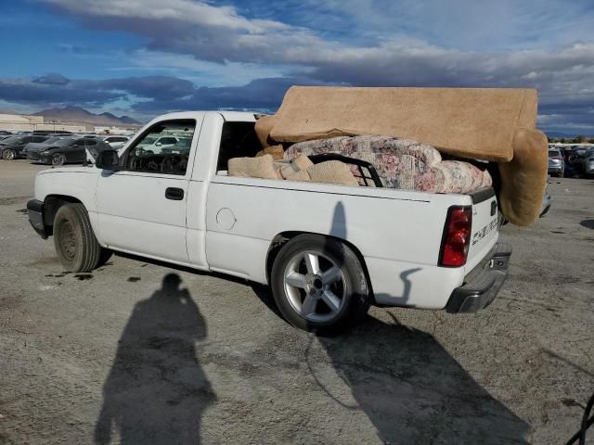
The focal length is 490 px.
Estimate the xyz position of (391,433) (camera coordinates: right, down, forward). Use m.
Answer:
(0.55, 1.22, 2.84)

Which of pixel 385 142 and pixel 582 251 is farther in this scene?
pixel 582 251

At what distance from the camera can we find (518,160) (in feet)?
13.8

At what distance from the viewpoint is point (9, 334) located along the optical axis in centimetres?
402

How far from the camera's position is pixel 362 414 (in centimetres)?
302

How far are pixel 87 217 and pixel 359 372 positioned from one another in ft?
11.9

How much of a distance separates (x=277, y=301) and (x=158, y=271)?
2.19m

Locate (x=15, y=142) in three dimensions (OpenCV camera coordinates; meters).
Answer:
(-16.98, -4.84, 29.58)

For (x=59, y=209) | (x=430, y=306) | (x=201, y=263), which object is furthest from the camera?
(x=59, y=209)

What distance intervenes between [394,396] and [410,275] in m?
0.87

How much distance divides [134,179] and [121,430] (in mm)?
2833

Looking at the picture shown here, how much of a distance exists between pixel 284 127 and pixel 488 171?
2058 millimetres

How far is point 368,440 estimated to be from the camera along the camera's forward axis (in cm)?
277

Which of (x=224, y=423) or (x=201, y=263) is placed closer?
(x=224, y=423)

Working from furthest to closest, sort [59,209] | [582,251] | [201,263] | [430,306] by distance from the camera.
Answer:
[582,251] > [59,209] > [201,263] > [430,306]

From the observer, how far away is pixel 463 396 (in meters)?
3.26

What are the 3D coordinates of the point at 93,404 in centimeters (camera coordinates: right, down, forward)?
(-127, 113, 305)

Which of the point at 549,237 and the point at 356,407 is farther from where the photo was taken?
the point at 549,237

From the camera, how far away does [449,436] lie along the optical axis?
9.27 feet

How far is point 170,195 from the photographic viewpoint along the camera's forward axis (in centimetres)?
469

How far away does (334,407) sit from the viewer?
3.09m

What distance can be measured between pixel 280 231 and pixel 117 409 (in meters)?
1.82

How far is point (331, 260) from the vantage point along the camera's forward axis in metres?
3.91
